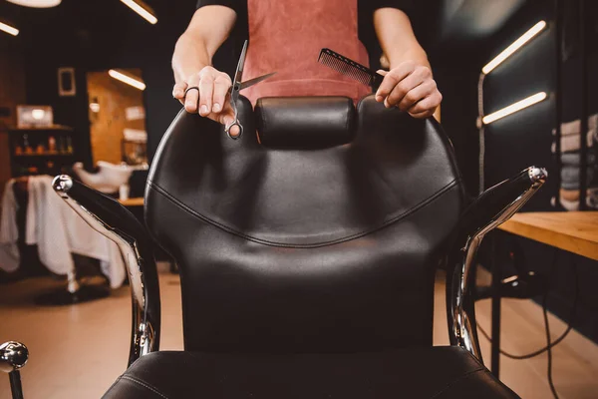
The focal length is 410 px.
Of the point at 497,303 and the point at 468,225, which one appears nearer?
the point at 468,225

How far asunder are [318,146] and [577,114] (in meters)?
2.35

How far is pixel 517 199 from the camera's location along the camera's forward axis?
2.06ft

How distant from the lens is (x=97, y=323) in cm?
303

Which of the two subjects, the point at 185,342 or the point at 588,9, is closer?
the point at 185,342

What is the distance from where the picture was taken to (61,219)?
3.49m

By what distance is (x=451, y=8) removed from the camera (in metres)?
3.81

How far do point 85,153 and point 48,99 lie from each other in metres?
1.01

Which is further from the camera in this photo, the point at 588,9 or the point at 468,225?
the point at 588,9

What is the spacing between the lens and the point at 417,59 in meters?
1.08

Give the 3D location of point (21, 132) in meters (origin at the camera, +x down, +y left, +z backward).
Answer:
(-0.98, 4.06, -5.95)

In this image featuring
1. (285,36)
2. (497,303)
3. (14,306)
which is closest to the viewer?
(285,36)

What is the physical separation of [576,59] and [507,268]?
2.00 m

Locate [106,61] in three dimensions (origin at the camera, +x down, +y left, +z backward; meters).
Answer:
(-1.93, 2.69, -5.68)

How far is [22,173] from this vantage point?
601 cm

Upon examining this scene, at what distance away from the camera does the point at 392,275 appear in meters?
0.83

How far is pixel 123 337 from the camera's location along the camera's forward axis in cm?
273

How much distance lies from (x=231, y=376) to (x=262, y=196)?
386mm

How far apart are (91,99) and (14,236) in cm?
480

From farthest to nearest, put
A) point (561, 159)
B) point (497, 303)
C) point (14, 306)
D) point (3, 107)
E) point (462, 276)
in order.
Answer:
point (3, 107), point (14, 306), point (561, 159), point (497, 303), point (462, 276)

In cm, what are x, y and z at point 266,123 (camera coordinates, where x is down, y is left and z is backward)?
(-17, 7, -91)

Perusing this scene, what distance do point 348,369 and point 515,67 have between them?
11.9 ft

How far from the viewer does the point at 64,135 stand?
5980 millimetres
